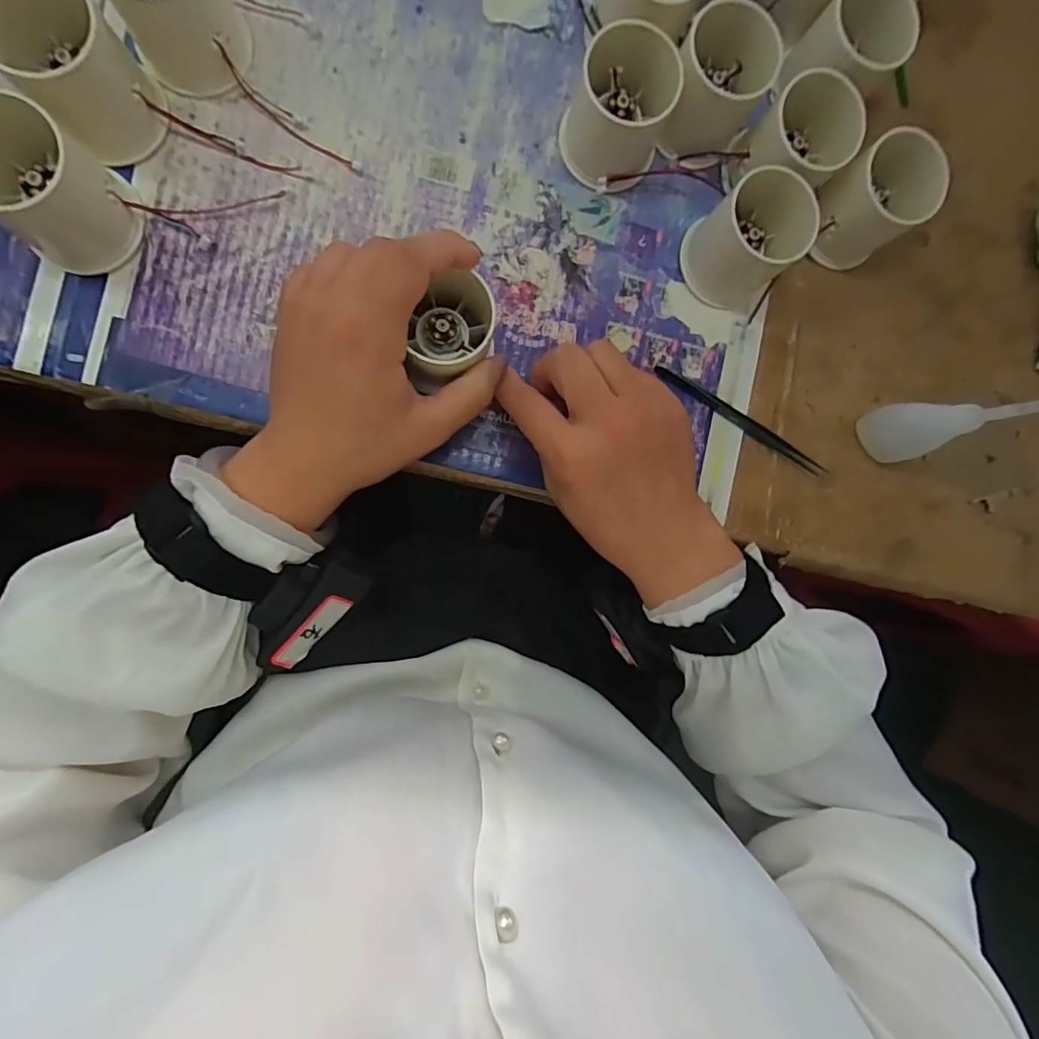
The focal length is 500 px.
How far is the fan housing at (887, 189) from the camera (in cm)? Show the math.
Edges: (811, 258), (942, 148)
Real span parallel to the image plane ≈ 10.3 cm
Span in pixels = sqrt((942 - 811)^2 + (258 - 148)^2) = 171 px
Depth = focal length * real span / span in pixels = 500 * 10.3 / 171 = 30.1 cm
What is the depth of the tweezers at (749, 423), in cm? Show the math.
Edges: (654, 367), (823, 473)
Real span parallel to the image plane ≈ 12.1 cm
Span in pixels = sqrt((823 - 654)^2 + (473 - 367)^2) = 199 px
Depth = focal length * real span / span in pixels = 500 * 12.1 / 199 = 30.4 cm
